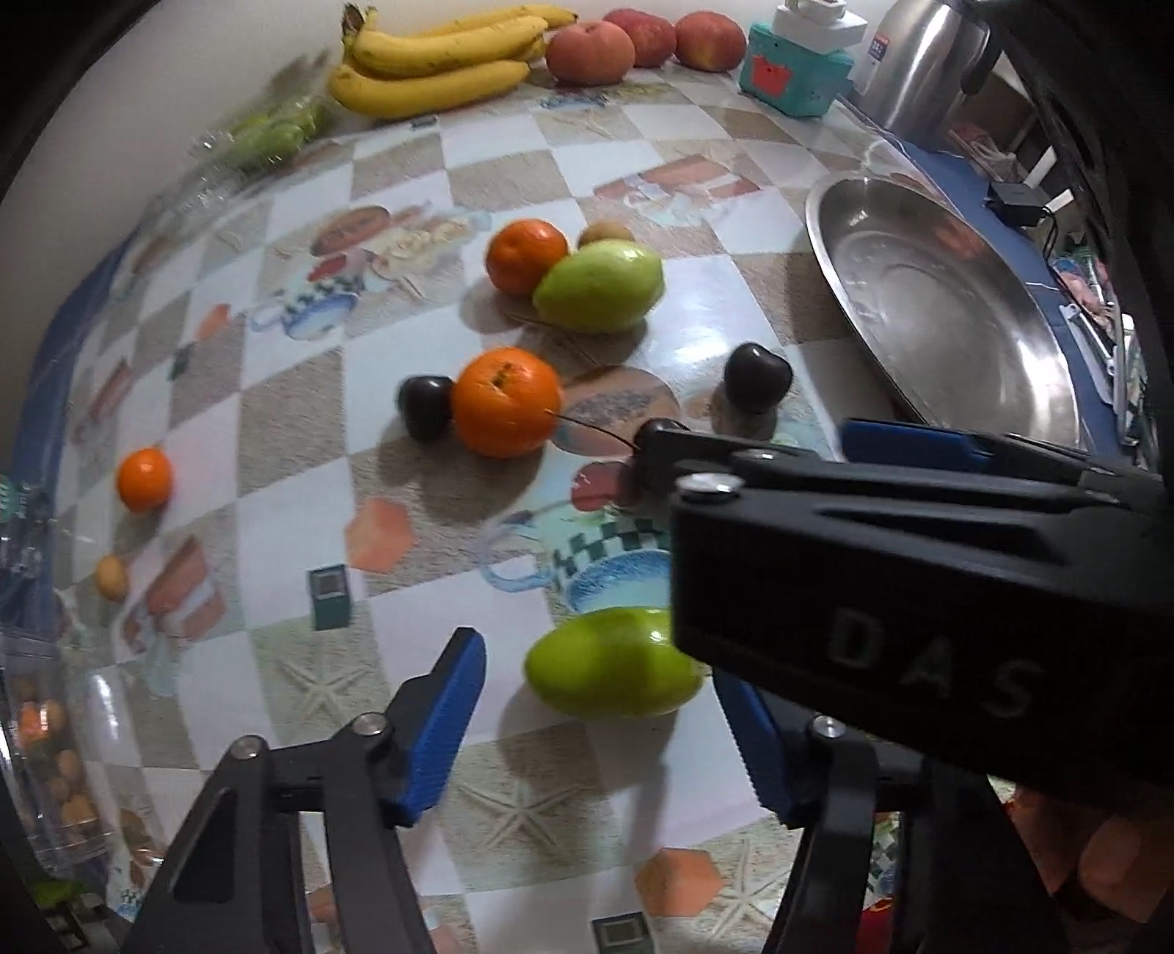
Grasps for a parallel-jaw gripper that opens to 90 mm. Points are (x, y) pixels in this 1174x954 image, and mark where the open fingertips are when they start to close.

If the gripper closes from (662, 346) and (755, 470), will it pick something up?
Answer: No

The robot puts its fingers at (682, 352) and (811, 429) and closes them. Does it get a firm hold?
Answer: Yes

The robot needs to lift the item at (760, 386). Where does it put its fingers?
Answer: [[700, 354], [792, 426]]

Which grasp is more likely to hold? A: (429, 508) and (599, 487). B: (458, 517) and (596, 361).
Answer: B

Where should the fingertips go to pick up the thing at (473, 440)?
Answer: [[435, 441], [587, 396]]

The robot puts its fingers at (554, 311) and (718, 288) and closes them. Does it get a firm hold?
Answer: No

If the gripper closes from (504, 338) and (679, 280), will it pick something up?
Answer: Yes

